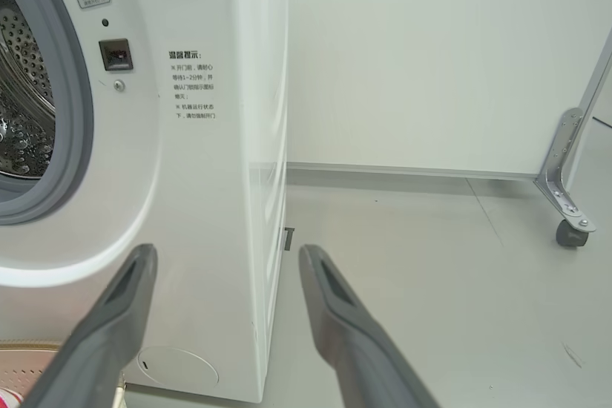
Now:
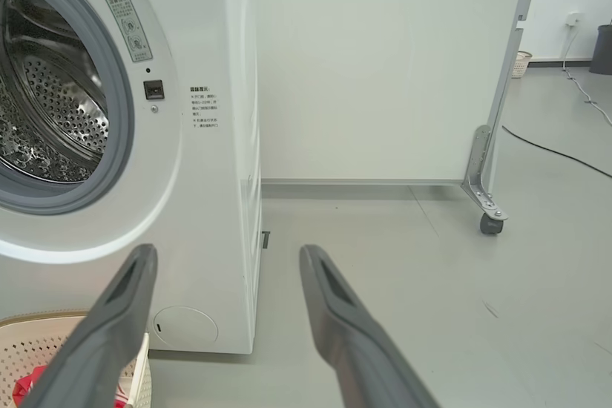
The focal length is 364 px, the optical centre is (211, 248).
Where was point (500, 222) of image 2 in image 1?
[585, 234]
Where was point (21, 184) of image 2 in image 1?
out of view
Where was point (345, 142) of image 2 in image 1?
[394, 122]
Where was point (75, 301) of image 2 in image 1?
[47, 332]
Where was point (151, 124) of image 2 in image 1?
[116, 109]
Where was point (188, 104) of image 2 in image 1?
[168, 80]
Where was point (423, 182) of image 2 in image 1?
[488, 174]
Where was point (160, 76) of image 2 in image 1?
[124, 33]
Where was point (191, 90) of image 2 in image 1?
[172, 57]
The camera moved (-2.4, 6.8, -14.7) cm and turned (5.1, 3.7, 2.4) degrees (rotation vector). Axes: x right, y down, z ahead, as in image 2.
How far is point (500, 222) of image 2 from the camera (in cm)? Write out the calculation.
Same point in image 1: (585, 234)
Lens distortion: too large to triangulate
Estimated depth ≈ 87.0 cm
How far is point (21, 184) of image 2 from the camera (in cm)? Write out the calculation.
Same point in image 1: out of view, so can't triangulate
Estimated depth ≈ 55.9 cm
